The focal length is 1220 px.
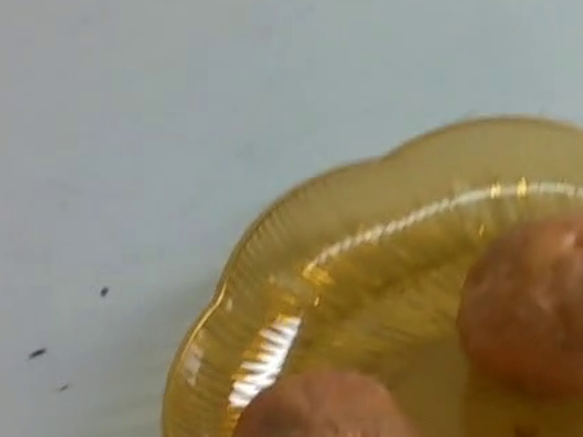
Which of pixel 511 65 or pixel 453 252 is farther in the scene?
pixel 511 65

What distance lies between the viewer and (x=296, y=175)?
521 millimetres

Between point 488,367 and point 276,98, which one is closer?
point 488,367

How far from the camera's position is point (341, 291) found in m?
0.452

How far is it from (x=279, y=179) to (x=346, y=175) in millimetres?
73

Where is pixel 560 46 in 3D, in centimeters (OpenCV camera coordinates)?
(12.2, -7.9, 55.0)

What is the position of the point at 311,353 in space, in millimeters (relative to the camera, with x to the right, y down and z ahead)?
(7, 49, 442)

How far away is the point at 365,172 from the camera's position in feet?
1.487

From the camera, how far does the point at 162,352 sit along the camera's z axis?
0.472 meters

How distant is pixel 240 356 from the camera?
1.406 feet

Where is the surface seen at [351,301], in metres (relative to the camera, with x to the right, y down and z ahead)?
(0.022, 0.030, 0.452)

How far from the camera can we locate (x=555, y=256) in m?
0.384

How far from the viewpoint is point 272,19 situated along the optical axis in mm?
583

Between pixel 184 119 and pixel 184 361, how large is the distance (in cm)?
15.9

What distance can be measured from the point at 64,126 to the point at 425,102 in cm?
15.7

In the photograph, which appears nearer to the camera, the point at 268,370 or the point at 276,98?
the point at 268,370

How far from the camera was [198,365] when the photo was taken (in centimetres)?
42.0

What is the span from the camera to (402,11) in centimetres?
57.6

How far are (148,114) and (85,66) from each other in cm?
4.4

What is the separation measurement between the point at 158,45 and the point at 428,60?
0.406 ft

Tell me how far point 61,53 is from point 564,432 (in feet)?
0.976
